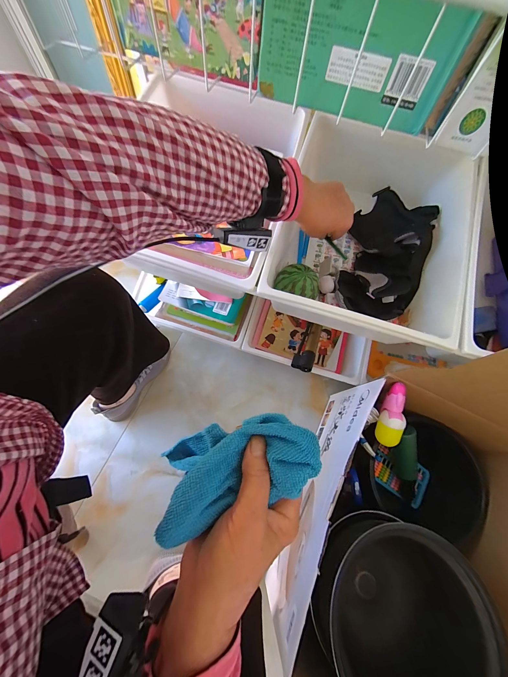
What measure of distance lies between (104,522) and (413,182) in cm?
95.3

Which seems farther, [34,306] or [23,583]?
[34,306]

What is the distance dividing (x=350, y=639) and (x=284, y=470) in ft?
1.579

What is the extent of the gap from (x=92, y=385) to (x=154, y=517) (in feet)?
1.316

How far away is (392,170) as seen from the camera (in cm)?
45.1

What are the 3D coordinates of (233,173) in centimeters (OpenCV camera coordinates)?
(-1.9, -14.9, 22.4)

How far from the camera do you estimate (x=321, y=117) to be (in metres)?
0.404

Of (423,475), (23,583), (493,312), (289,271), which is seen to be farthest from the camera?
(423,475)

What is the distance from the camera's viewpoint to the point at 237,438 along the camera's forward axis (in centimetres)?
18.5

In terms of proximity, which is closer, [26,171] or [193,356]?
[26,171]

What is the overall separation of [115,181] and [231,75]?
0.808 feet

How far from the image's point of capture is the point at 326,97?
250mm

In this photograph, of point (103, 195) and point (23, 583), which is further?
point (23, 583)

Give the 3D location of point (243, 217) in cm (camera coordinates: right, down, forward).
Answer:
(-1.2, -13.5, 27.4)

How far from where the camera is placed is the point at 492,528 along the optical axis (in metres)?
0.441

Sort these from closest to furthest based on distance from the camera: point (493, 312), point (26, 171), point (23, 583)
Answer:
point (26, 171) → point (23, 583) → point (493, 312)

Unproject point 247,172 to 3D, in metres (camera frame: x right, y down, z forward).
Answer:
(-0.006, -0.155, 0.230)

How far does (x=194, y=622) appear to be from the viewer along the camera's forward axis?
0.493 feet

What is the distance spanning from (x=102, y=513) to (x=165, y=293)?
0.525 metres

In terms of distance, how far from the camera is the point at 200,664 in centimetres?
14.2

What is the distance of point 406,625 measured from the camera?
1.318 feet

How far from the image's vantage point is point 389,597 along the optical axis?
43.8 cm

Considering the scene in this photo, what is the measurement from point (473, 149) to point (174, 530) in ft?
1.406
